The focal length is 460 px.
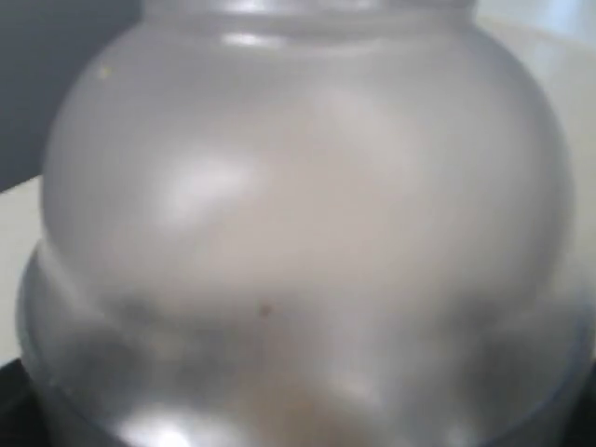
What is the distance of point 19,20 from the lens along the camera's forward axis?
2.223 ft

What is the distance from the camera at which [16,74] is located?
0.710m

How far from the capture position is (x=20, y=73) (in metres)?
0.714

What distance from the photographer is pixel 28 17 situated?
68.4 cm
